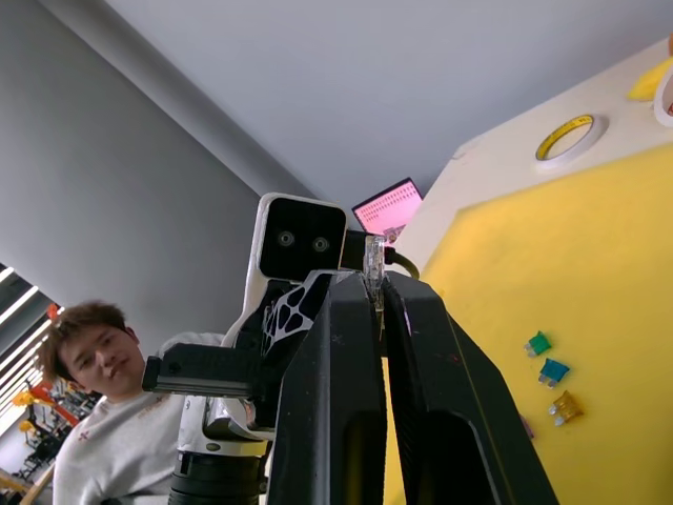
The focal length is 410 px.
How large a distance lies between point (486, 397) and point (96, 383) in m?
1.018

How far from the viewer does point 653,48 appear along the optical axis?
0.532m

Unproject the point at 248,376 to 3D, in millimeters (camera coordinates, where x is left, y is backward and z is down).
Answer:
(33, -155, 48)

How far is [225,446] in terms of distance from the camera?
26.0 centimetres

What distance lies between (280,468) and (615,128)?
55.3cm

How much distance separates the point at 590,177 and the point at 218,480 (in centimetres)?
44.5

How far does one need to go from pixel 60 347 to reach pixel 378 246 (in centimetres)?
99.0

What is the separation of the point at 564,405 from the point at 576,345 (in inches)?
1.96

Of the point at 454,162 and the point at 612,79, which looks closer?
the point at 612,79

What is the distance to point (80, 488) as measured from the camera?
2.785 ft

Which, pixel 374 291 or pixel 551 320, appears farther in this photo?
pixel 551 320

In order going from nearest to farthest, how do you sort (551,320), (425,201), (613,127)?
1. (551,320)
2. (613,127)
3. (425,201)

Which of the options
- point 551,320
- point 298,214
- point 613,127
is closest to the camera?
point 298,214

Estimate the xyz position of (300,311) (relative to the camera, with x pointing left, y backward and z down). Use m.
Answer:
(0.013, -0.143, 0.022)

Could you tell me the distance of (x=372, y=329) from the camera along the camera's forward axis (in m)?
0.071

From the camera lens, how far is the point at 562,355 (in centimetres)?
30.0

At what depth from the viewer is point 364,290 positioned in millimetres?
83

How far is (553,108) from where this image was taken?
636 millimetres

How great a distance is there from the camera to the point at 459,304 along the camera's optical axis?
0.460m

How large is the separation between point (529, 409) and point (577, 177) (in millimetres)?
283

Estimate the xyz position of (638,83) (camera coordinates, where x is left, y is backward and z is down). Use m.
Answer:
(-0.364, -0.494, -0.199)

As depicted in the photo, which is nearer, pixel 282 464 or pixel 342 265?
pixel 282 464

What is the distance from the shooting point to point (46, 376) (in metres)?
0.875
